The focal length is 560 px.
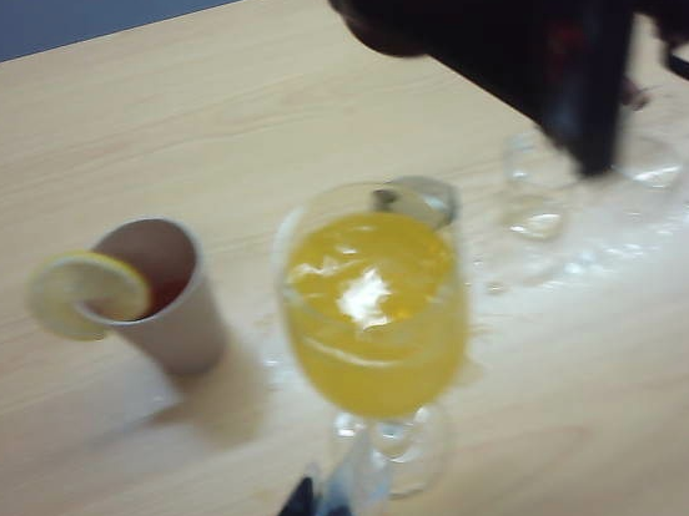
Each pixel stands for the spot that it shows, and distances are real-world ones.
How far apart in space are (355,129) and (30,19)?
372mm

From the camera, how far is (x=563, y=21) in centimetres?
13.6

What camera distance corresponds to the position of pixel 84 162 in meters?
0.535

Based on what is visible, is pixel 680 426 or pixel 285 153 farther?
pixel 285 153

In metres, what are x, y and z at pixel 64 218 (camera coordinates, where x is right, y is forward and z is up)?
(-0.237, 0.497, 0.033)

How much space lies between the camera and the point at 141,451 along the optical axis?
14.57 inches

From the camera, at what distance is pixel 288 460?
356mm

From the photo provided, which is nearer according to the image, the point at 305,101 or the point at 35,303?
the point at 35,303

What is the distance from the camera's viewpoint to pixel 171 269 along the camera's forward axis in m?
0.386

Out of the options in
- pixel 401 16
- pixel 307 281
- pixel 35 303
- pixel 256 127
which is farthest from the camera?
pixel 256 127

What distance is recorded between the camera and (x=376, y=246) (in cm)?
21.8

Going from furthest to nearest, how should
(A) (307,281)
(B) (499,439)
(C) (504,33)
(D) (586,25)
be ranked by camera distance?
(B) (499,439), (A) (307,281), (C) (504,33), (D) (586,25)

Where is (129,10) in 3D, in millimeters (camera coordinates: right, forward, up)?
(-234, 643, 270)

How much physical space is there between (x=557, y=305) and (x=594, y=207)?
10.1 cm

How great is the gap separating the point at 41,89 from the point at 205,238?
0.939ft

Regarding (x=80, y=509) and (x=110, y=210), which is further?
(x=110, y=210)

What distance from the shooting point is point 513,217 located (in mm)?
450

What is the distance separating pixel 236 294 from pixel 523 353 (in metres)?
0.214

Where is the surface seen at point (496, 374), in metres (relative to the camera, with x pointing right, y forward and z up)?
(0.102, 0.374, -0.078)

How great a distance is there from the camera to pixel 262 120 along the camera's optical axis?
54.7cm

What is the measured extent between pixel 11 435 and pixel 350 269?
304 millimetres

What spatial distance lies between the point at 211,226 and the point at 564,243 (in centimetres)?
28.4

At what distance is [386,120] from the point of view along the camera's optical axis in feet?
1.741
